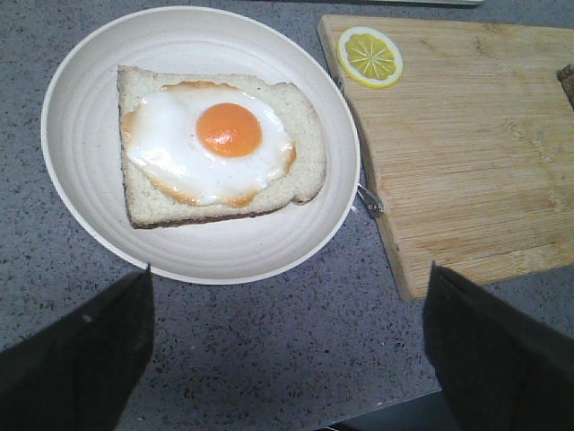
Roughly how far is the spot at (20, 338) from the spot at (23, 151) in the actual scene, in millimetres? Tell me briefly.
I'd say 108 mm.
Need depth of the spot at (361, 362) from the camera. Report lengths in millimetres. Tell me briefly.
Roughly 275 mm.
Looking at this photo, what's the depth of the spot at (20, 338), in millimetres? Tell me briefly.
Estimated at 225 mm.
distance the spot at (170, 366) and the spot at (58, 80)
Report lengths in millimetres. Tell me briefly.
Best guess: 176 mm.
